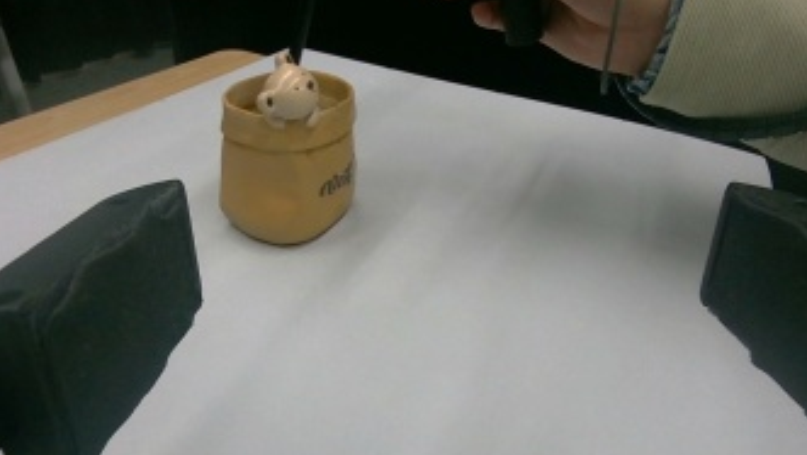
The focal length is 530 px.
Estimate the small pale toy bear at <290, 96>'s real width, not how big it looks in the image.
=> The small pale toy bear at <290, 96> is approximately 2.6 cm in width.
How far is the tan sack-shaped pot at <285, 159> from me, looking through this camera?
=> From the viewpoint of this photo, the tan sack-shaped pot at <285, 159> is 28.1 cm away.
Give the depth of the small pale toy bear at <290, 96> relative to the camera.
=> The distance from the camera to the small pale toy bear at <290, 96> is 25.6 cm.
